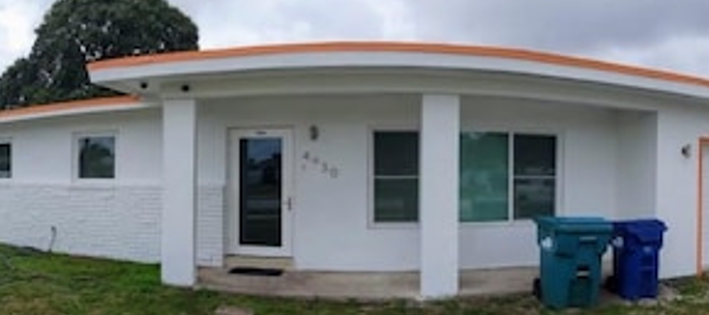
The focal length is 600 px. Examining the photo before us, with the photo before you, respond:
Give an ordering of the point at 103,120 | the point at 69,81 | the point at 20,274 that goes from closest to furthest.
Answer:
the point at 20,274, the point at 103,120, the point at 69,81

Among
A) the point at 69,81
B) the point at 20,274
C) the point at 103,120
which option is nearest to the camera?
the point at 20,274

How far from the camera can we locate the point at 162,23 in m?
27.7

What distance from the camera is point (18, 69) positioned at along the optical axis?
87.9 feet

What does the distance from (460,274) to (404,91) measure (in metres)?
2.81

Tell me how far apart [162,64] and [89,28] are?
22306mm

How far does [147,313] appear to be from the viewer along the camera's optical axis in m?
6.30

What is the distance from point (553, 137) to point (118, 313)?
6.78 meters

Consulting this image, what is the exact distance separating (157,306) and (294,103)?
3.51m

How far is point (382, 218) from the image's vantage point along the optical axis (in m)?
8.85

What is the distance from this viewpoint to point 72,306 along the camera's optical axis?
633 cm

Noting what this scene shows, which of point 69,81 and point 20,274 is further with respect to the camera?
point 69,81

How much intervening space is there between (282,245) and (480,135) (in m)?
3.20

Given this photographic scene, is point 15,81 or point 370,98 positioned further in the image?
point 15,81

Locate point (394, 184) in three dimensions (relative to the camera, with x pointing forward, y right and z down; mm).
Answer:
(8881, 463, 370)

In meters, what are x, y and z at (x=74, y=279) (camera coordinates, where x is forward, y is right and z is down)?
(7.54, -3.77, 1.67)

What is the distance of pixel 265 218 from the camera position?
893cm

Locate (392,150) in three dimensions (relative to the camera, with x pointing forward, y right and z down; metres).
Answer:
(8.88, 0.43, -0.11)

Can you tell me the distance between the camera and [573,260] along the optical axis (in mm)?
7677

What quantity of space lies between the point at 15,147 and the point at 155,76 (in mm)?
5295

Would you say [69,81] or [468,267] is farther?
[69,81]

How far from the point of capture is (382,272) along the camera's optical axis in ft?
28.7

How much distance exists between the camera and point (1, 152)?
10771 mm
